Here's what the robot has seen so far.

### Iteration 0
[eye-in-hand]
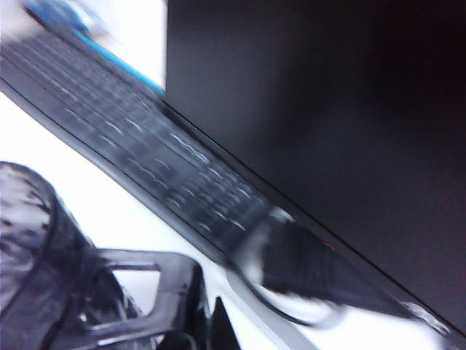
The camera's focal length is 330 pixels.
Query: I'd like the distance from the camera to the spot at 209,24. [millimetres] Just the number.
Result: 220
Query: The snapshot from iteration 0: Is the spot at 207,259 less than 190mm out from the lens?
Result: no
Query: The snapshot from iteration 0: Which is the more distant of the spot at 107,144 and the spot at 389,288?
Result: spot at 107,144

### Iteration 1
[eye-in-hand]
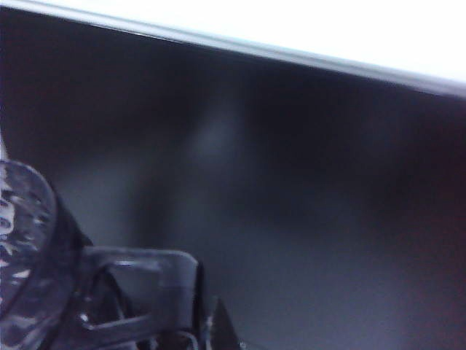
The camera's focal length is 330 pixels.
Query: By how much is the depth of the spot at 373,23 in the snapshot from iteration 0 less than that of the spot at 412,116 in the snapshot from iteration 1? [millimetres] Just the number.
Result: 44

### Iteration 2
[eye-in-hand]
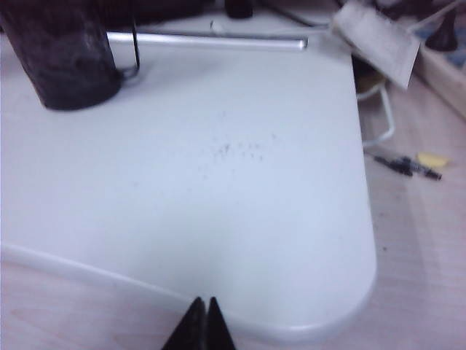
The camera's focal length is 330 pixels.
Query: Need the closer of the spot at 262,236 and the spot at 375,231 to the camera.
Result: spot at 262,236
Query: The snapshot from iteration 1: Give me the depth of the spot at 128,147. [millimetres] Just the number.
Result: 270

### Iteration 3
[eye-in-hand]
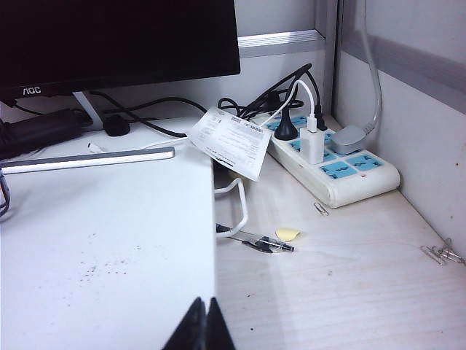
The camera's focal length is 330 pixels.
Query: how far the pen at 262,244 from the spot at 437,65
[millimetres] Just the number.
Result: 257
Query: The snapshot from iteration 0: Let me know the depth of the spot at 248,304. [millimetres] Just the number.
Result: 289
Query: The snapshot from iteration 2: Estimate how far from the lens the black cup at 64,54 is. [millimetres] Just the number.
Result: 265
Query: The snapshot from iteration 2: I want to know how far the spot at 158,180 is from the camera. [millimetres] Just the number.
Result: 222
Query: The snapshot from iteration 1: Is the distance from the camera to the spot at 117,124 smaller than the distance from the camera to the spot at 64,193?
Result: yes
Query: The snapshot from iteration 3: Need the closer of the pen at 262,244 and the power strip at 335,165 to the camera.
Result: pen
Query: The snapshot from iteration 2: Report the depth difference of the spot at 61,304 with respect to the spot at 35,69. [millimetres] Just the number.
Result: -62
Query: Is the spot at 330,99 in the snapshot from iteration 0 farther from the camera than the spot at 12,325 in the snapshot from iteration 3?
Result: no
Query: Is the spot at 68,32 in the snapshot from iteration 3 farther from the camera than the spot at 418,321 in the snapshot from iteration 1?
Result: yes
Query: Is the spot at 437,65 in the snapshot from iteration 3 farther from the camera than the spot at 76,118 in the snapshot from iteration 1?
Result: yes
